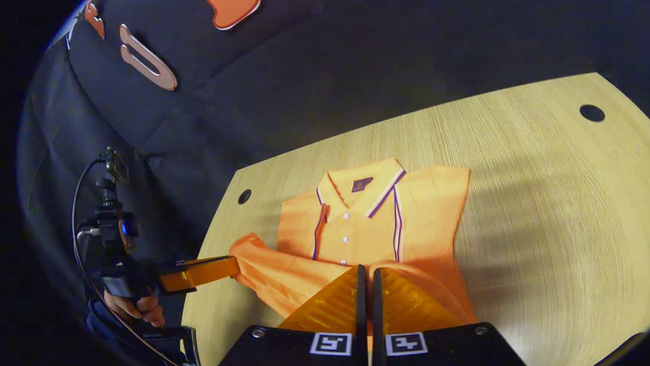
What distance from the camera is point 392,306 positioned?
0.097 m

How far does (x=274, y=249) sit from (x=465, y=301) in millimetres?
331

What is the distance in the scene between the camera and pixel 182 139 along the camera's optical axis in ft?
2.188

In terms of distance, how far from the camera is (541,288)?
0.148 meters

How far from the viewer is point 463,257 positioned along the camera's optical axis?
0.233 metres

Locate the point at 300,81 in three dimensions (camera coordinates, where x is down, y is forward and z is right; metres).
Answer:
(-0.221, 0.424, -0.055)

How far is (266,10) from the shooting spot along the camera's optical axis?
0.287m

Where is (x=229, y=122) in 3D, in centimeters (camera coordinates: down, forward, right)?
(-17.4, 57.2, -25.5)

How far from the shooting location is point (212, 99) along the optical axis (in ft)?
1.654

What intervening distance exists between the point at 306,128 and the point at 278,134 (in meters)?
0.083

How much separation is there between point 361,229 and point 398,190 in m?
0.086

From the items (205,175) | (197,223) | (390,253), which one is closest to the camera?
(390,253)

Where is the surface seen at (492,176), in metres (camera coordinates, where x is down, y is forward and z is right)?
(-0.008, 0.272, 0.230)

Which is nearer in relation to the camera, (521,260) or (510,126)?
(521,260)

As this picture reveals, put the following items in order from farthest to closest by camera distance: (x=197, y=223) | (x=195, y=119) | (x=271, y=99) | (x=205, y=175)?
1. (x=197, y=223)
2. (x=205, y=175)
3. (x=195, y=119)
4. (x=271, y=99)

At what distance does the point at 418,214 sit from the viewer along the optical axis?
11.82 inches

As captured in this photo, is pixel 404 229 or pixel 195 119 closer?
pixel 404 229

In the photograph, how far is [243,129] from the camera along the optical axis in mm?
591

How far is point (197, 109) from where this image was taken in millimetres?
547

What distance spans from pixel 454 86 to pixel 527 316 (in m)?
0.438

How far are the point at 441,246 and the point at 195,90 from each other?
616mm

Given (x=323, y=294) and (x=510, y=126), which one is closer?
(x=323, y=294)

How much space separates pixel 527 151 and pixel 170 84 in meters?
0.772
